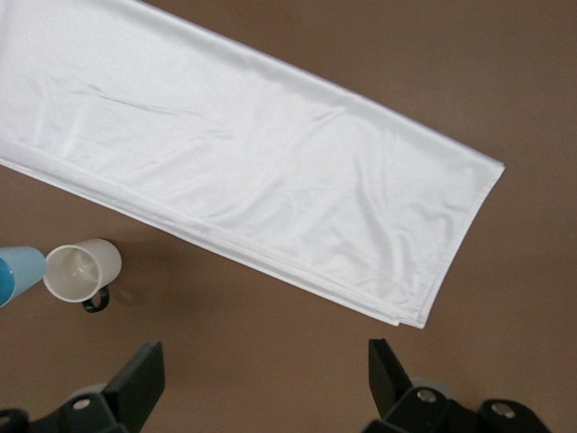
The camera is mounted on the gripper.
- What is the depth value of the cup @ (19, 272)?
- Roughly 49.4 cm.
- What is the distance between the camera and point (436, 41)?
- Roughly 60.2 cm.
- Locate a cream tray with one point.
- Can't see any cream tray.
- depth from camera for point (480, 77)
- Roughly 61.1 cm.
